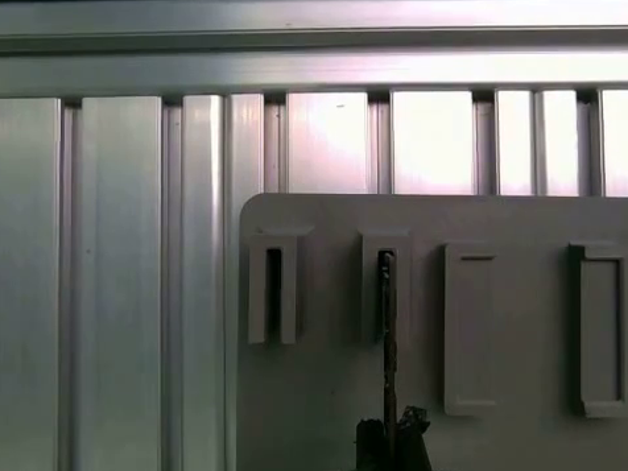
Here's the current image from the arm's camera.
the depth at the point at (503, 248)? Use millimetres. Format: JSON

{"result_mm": 186}

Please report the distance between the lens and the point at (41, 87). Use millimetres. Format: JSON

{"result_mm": 203}

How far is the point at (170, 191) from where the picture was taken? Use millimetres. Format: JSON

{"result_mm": 201}

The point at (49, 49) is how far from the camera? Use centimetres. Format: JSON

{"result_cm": 20.3}

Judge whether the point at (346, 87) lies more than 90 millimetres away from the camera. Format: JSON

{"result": true}

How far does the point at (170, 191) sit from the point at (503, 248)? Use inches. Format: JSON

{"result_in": 4.9}

